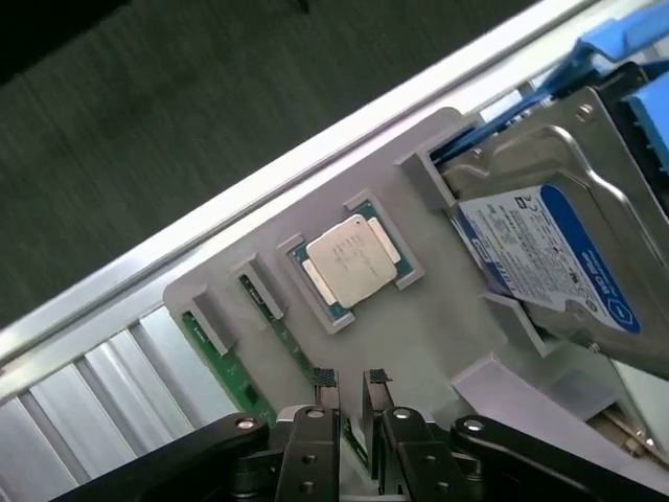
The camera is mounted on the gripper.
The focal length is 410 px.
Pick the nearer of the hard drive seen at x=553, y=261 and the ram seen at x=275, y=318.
the hard drive
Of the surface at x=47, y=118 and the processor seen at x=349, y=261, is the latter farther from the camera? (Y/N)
N
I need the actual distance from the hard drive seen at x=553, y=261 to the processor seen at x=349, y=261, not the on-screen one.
approx. 0.105 m
